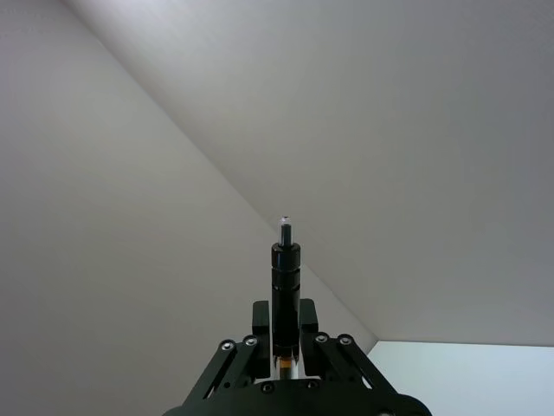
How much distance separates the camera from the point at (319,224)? around 0.621 meters
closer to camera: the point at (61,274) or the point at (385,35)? the point at (385,35)
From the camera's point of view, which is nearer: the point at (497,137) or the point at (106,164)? the point at (497,137)
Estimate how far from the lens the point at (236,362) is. around 0.130 meters
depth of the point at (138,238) around 0.669 meters
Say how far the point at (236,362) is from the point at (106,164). around 0.665 meters
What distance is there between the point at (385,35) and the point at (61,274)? around 0.625 meters
